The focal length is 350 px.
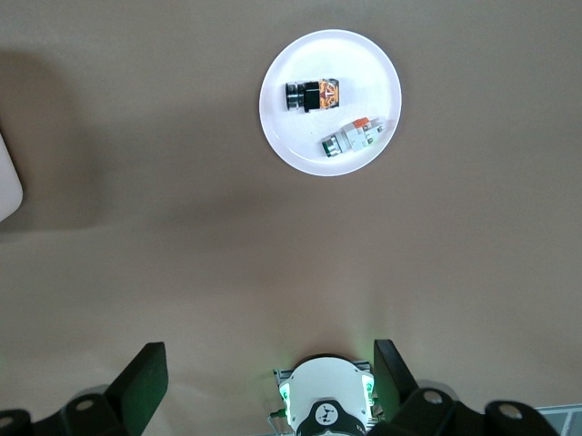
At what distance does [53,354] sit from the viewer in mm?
676

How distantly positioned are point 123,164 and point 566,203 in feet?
2.20

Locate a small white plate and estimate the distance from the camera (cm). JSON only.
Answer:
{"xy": [291, 146], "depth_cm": 49.1}

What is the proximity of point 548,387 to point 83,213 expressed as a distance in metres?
0.94

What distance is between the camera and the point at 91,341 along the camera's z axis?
0.66 meters

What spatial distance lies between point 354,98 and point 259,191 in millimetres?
187

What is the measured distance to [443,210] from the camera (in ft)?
1.78

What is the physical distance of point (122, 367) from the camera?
2.268ft

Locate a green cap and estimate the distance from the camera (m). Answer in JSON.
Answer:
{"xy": [350, 138], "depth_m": 0.457}

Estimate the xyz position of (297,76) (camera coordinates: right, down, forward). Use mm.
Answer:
(6, -184, 453)

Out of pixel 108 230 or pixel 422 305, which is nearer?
pixel 108 230

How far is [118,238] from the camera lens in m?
0.56

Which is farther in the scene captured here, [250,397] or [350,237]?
[250,397]

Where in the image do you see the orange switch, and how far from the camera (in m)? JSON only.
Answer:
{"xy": [311, 95], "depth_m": 0.438}

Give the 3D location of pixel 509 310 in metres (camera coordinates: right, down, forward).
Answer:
(0.390, 0.164, 0.629)

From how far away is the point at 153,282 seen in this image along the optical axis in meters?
0.60

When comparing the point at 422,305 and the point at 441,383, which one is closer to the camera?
the point at 422,305

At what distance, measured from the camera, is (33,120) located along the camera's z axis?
1.575 feet

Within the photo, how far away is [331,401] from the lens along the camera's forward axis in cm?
59.8

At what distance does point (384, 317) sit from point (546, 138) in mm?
379
